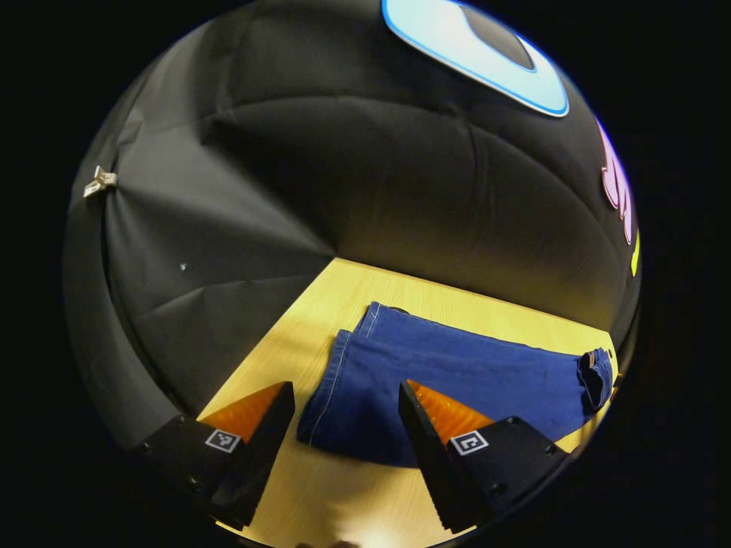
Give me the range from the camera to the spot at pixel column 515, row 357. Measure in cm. 28.1 cm
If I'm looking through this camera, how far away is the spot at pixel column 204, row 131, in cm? 25.2 cm
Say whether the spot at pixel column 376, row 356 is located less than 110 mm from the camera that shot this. Nope
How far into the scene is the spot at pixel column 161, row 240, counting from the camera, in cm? 30.5 cm
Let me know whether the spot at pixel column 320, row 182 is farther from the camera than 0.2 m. Yep
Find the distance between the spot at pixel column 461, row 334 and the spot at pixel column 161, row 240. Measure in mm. 506 mm
